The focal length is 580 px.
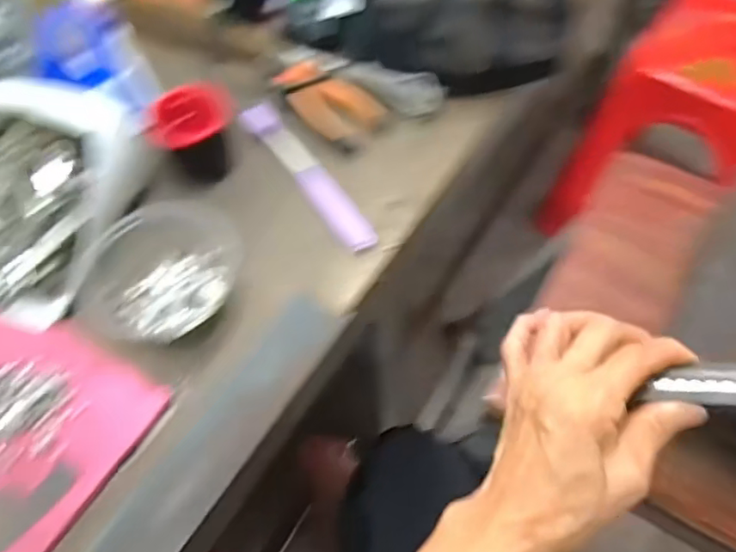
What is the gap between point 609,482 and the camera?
0.278 metres

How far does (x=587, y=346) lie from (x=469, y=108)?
1.032 ft

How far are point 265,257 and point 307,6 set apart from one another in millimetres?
286

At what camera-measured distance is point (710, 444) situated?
0.398 m

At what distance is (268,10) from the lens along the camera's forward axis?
587 mm

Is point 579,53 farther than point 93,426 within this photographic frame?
Yes

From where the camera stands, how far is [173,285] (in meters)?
0.451

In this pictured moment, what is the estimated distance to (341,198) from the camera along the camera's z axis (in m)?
0.496

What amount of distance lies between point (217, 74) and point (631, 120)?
0.828 meters

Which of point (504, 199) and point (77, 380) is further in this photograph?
point (504, 199)

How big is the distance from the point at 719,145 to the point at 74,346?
1031 millimetres

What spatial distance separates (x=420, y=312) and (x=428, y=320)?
0.030 meters

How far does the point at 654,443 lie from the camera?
0.290 metres

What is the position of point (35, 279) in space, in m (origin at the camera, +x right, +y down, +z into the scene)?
(-0.254, 0.002, 0.444)

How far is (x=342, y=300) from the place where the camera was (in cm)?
45.6

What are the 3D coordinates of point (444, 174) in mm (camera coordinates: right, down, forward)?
(69, -91, 517)

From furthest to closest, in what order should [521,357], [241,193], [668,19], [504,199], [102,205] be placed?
[504,199], [668,19], [241,193], [102,205], [521,357]

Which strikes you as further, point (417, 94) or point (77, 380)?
point (417, 94)

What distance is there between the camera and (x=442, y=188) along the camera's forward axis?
1.670 feet

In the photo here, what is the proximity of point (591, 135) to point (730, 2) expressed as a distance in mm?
309

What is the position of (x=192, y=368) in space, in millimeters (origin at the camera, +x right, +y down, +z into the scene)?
(-129, 68, 427)

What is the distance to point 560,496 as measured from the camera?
27.6 centimetres

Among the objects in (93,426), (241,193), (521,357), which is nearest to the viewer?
(521,357)
